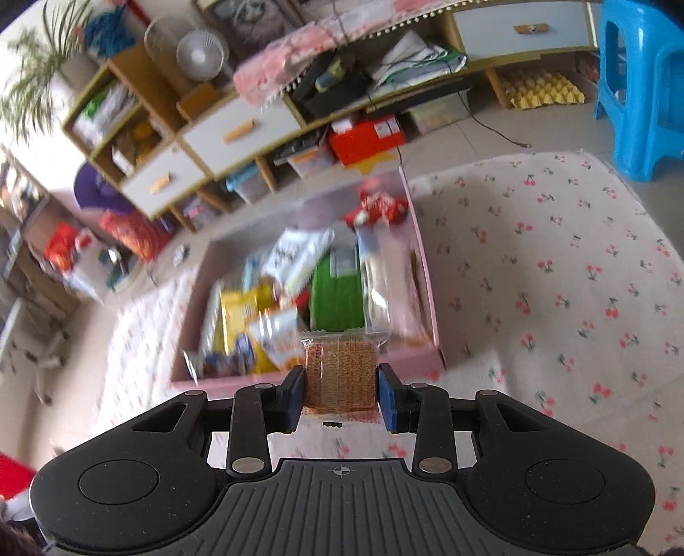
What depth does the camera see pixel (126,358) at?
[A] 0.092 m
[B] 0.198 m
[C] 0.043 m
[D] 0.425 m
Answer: D
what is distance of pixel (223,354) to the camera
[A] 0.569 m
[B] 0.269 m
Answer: B
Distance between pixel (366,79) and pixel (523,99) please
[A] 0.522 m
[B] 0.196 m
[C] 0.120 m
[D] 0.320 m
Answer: A
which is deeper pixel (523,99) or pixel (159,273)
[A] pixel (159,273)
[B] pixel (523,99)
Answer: A
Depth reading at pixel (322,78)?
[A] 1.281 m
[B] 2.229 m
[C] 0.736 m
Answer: C
